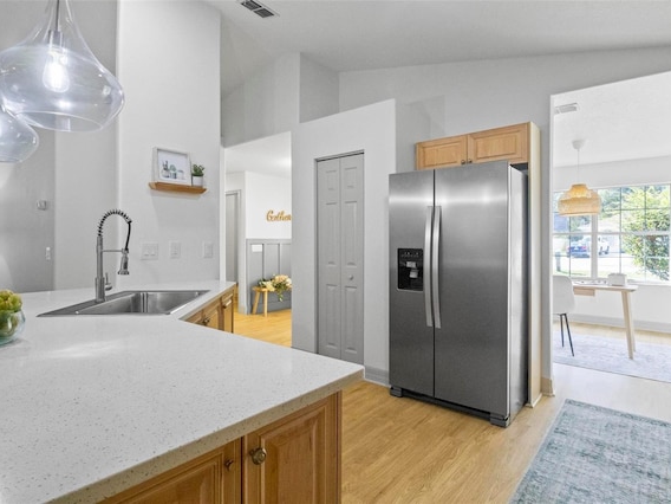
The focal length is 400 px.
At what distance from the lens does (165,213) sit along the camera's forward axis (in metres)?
3.07

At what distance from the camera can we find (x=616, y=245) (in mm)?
5645

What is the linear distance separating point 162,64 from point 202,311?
80.7 inches

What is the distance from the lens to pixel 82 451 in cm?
62

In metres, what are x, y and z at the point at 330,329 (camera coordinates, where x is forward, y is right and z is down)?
(3.80, -0.05, 0.74)

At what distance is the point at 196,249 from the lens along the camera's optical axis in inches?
128

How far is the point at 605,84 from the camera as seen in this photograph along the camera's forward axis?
9.34ft

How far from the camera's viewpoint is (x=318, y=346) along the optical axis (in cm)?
387

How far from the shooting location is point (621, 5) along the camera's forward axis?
87.8 inches

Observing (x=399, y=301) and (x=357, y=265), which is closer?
(x=399, y=301)

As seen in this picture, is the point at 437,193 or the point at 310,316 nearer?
the point at 437,193

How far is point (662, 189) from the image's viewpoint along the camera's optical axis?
5240mm

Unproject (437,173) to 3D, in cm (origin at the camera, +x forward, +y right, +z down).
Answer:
(280, 73, -56)

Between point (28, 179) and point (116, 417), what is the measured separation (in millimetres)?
2710

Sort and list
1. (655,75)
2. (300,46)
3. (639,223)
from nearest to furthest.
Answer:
1. (655,75)
2. (300,46)
3. (639,223)

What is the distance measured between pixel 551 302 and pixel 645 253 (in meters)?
3.55

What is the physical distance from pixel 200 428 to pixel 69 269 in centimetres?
285

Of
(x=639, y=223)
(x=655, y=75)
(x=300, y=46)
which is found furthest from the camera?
(x=639, y=223)

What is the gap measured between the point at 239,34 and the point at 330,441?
3905 mm

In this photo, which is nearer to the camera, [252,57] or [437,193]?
[437,193]

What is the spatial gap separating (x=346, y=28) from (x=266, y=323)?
3869 mm

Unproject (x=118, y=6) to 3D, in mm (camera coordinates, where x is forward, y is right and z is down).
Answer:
(2836, -1519, -1723)

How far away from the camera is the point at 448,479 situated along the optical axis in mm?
1995
